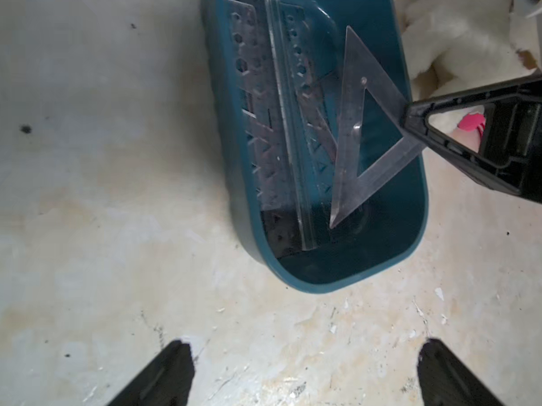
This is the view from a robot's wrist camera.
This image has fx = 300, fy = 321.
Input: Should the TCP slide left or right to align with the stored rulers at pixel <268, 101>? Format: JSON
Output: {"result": "left"}
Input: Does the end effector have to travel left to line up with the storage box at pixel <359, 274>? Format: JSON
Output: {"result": false}
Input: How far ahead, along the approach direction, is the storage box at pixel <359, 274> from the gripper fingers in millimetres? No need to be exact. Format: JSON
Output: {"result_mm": 95}
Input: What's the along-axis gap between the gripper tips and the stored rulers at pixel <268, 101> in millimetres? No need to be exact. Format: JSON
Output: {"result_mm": 195}
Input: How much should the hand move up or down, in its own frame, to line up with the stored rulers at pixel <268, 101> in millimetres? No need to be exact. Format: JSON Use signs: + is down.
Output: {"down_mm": -33}
